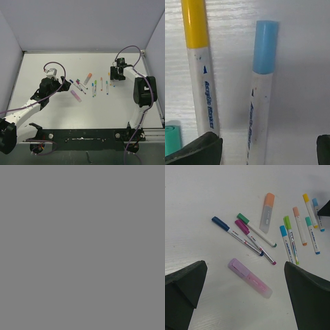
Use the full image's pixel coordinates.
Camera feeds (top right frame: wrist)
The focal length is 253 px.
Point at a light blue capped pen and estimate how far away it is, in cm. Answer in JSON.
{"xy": [260, 114], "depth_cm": 16.8}
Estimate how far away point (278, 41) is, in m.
0.156
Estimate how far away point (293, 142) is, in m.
0.180
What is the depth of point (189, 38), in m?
0.146
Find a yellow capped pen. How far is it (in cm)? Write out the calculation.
Location: (198, 62)
Edge pixels: (189, 65), (212, 62)
Size in pixels = sqrt((212 - 189)^2 + (65 - 62)^2) = 23 px
True size ≈ 1.4 cm
Distance from the camera = focal length * true size / size in pixels = 253 * 1.4 / 23 = 15.4 cm
